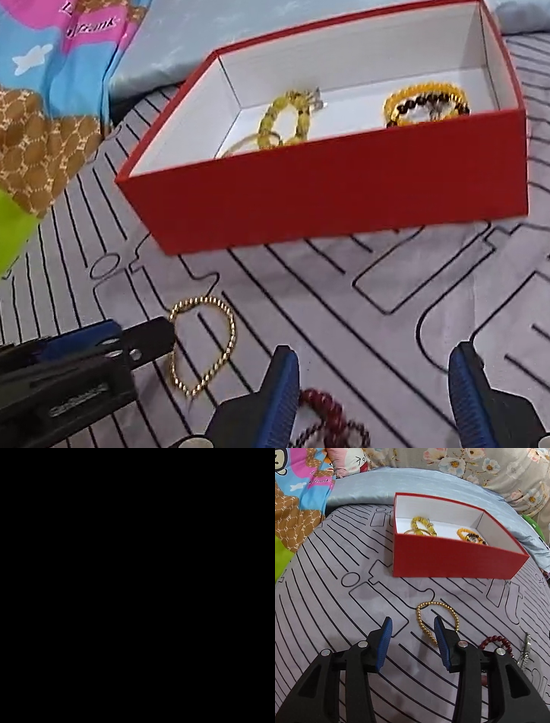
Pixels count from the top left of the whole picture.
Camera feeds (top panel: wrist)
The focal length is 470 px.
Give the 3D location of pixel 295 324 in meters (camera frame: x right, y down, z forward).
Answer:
(0.010, 0.050, 0.233)

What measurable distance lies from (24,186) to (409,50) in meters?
0.46

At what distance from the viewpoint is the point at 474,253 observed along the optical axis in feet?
0.72

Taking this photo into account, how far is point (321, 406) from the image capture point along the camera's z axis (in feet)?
0.61

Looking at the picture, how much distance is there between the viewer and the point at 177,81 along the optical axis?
52.8 centimetres

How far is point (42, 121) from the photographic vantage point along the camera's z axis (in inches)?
21.57

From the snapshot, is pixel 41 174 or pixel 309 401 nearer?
pixel 309 401

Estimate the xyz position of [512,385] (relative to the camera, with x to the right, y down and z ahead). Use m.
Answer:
(0.094, 0.066, 0.165)

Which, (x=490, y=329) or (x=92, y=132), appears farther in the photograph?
(x=92, y=132)

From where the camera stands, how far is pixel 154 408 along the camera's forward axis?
0.752ft

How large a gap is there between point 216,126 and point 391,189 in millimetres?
204

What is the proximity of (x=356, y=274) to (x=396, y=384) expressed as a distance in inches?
2.61

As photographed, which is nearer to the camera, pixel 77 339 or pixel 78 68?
pixel 77 339

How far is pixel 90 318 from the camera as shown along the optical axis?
29.9 cm

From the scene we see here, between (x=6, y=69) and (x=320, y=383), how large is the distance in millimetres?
603

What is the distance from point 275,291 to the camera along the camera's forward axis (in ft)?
0.83

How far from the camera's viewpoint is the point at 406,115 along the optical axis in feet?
1.06

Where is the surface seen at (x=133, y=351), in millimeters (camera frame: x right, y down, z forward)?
(-68, 58, 208)

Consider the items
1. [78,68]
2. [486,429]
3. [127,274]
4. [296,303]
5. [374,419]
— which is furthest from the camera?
[78,68]

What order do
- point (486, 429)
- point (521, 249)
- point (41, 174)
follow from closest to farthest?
point (486, 429) → point (521, 249) → point (41, 174)

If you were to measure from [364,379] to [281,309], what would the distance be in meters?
0.06

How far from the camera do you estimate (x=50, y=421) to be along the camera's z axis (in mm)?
138

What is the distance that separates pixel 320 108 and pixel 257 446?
32.8cm
